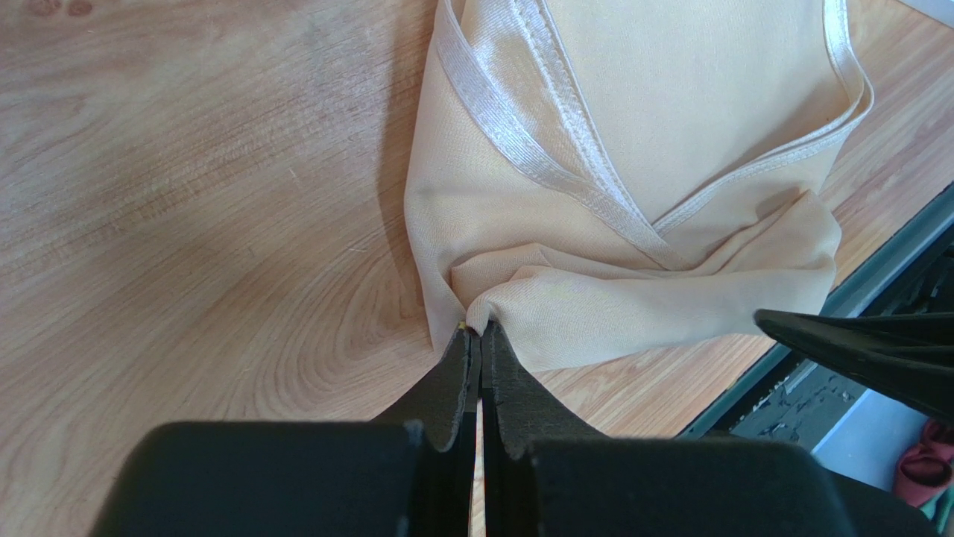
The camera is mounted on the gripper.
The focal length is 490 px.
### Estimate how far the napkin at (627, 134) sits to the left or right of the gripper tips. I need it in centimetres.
5.4 centimetres right.

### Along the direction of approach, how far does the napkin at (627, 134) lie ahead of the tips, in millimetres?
74 millimetres.

